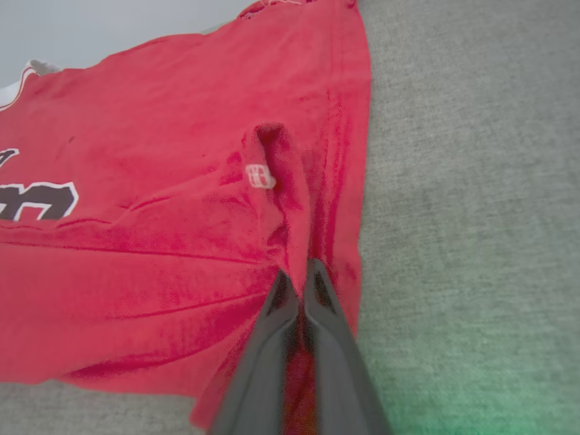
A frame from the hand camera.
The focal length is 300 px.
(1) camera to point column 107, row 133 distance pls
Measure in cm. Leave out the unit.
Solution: 16.2
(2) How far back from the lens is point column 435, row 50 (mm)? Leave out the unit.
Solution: 133
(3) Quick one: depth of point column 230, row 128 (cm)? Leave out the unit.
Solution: 14.3
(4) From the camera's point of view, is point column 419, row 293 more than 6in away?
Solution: nope
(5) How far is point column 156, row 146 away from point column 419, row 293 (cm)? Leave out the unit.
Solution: 13.5
